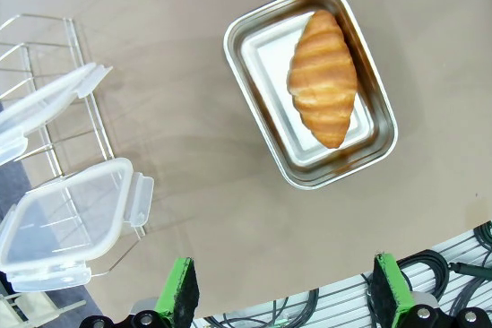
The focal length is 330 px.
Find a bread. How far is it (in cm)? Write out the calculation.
Location: (323, 81)
Endpoints: (290, 72), (357, 85)
Size in the image = sqrt((357 - 290)**2 + (85 - 72)**2) = 68 px
Real size ~ 6.9 cm
Depth = focal length * real size / size in the image = 330 * 6.9 / 68 = 33.5 cm
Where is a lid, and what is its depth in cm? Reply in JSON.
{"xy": [8, 150], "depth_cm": 20.5}
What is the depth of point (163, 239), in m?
0.41
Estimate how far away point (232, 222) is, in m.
0.40
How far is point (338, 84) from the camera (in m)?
0.31
